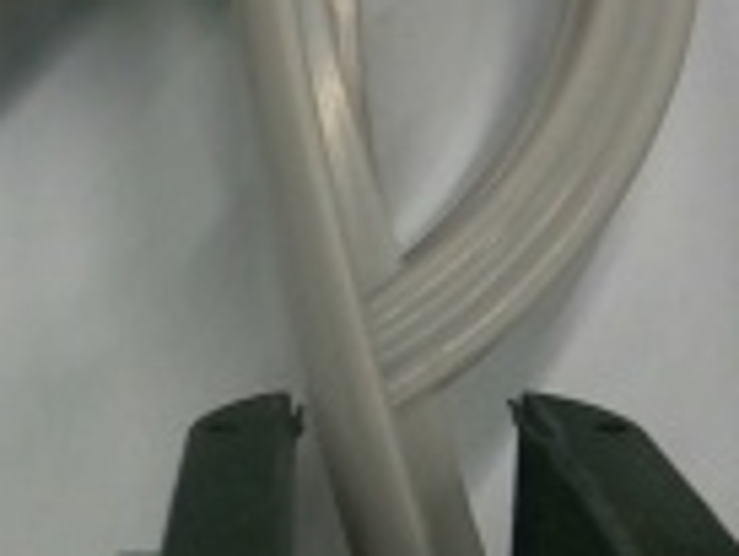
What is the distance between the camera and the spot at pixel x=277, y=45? About 9.4 cm.
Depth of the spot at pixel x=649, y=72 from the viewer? Roughly 12.6 cm.
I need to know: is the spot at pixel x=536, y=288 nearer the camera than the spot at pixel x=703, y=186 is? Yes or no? yes
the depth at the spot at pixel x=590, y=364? That's 14.0 cm.
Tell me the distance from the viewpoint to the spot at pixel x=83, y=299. Its depth is about 12.4 cm.
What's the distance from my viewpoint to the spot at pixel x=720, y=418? It's 14.3 cm away.
